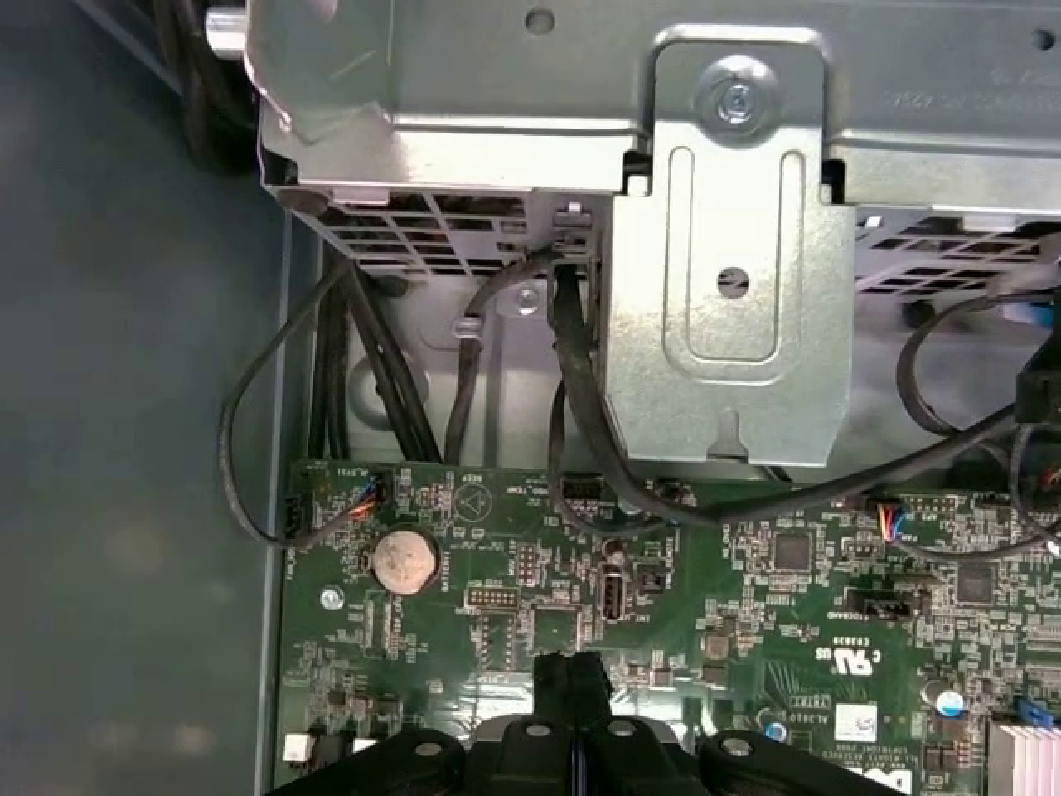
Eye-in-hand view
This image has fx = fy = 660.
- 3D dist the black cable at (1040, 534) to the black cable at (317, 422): 9.2 inches
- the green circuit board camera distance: 8.3 inches
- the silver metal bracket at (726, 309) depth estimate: 5.1 inches
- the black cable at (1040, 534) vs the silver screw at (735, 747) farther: the black cable
